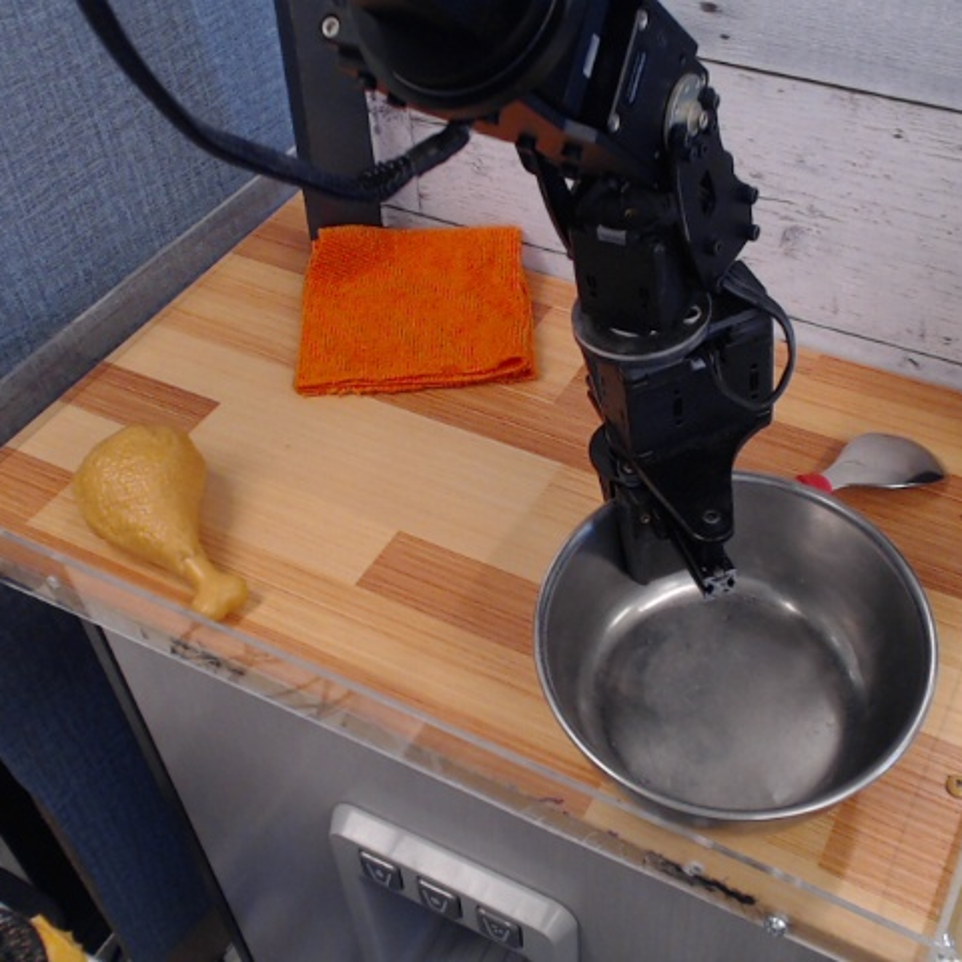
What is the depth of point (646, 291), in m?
0.32
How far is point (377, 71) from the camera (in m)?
0.24
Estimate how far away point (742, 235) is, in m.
0.33
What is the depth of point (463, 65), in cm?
22.3
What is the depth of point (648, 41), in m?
0.26
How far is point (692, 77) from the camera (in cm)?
28.5
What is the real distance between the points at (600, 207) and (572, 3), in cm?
10.2
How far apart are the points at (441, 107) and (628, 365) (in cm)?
11.5
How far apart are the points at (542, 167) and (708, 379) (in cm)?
7.9
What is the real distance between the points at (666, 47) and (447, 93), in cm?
6.7
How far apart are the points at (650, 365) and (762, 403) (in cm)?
4.8
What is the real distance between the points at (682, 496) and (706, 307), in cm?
5.4
